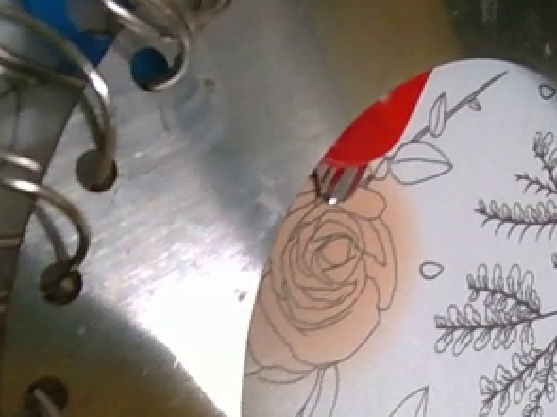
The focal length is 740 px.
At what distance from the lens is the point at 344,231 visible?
100 millimetres

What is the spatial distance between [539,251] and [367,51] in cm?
5.0

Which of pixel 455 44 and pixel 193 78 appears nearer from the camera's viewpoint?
pixel 193 78

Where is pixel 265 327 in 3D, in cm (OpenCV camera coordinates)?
(-0.2, 1.5, 9.4)

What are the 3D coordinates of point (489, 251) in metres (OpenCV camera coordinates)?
(0.034, 0.007, 0.116)

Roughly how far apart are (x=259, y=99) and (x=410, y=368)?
0.154 feet

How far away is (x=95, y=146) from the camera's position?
8.0cm

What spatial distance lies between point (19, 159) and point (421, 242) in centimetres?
5.8

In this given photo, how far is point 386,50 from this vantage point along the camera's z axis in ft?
0.327

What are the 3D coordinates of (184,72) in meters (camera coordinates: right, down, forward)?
(-0.010, -0.015, 0.084)

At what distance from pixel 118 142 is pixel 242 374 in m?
0.032

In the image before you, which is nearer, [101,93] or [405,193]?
[101,93]

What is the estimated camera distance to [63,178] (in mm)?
78

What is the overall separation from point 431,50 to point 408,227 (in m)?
0.025

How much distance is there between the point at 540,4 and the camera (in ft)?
0.383

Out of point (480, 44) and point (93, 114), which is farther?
point (480, 44)

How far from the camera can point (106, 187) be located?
0.264ft

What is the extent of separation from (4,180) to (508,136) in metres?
0.076

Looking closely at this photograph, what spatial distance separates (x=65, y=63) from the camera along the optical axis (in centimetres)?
7.9

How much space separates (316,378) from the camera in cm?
9.9

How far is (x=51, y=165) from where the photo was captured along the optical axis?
3.06 inches
